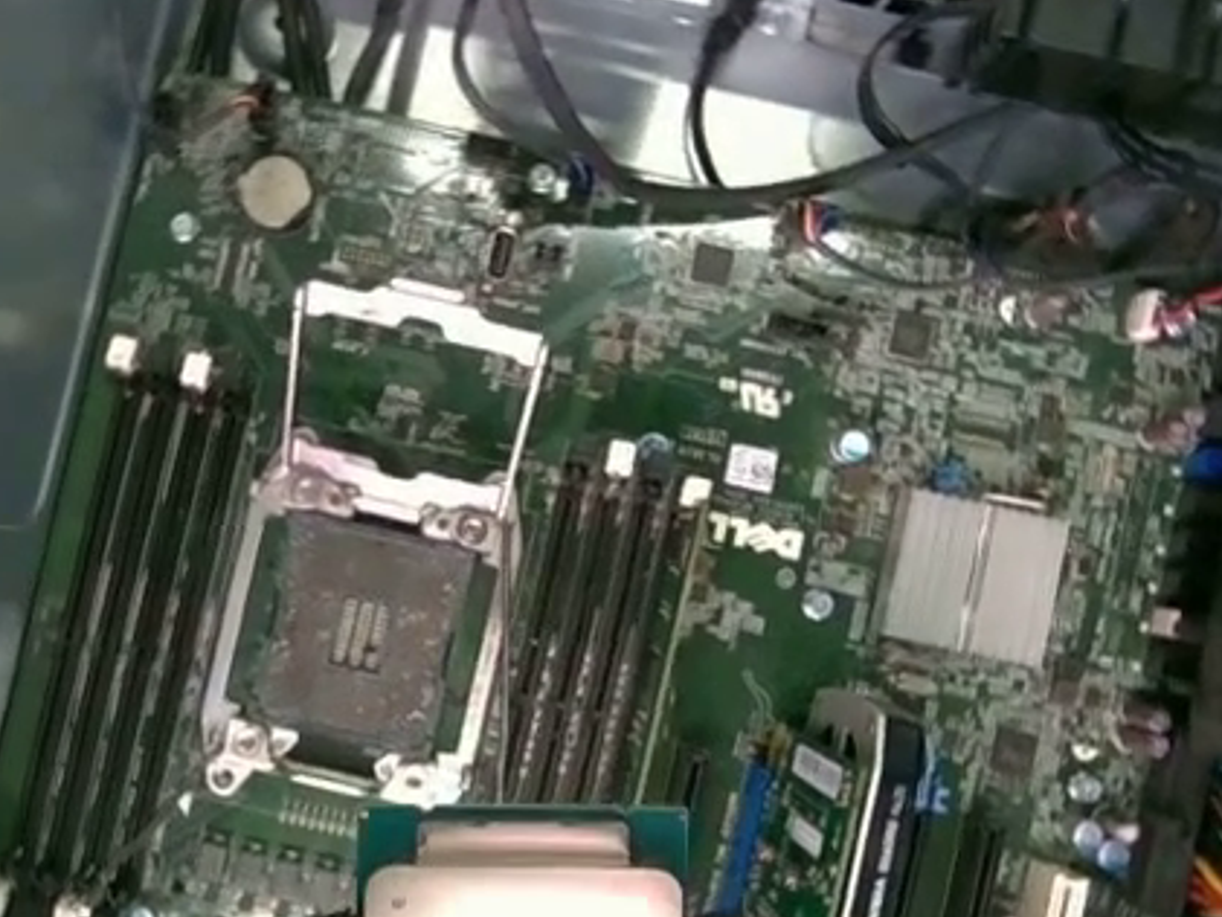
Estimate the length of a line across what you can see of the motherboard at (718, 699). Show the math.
Physical span: about 30.8 cm
Endpoints: (41, 572), (1142, 780)
Span in pixels = sqrt((1142 - 41)^2 + (780 - 572)^2) = 1120 px
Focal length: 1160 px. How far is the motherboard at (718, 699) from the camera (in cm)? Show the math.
Depth = focal length * physical span / span in pixels = 1160 * 30.8 / 1120 = 31.9 cm
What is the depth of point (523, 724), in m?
0.312
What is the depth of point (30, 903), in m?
0.298
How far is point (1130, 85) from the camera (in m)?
0.255
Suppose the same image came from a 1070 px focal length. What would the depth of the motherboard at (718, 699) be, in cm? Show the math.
Depth = focal length * physical span / span in pixels = 1070 * 30.8 / 1120 = 29.4 cm
